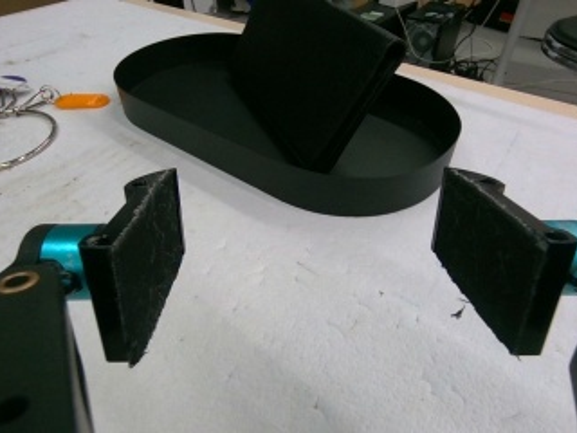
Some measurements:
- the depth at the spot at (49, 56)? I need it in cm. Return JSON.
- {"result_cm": 43.4}
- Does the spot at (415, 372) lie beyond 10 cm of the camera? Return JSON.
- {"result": true}
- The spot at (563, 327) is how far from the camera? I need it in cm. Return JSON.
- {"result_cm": 18.5}
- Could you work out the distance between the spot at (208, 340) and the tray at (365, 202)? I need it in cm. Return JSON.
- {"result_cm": 11.7}
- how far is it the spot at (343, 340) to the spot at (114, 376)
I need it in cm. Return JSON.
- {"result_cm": 10.1}
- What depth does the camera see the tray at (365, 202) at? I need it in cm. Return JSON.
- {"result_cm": 23.2}
